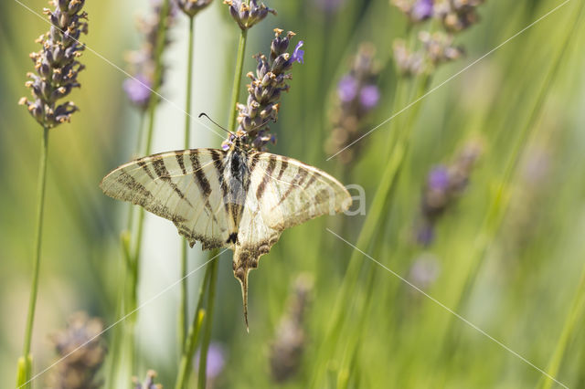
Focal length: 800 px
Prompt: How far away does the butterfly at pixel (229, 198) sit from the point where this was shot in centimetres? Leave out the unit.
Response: 22.2

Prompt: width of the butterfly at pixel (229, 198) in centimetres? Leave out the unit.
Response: 6.6

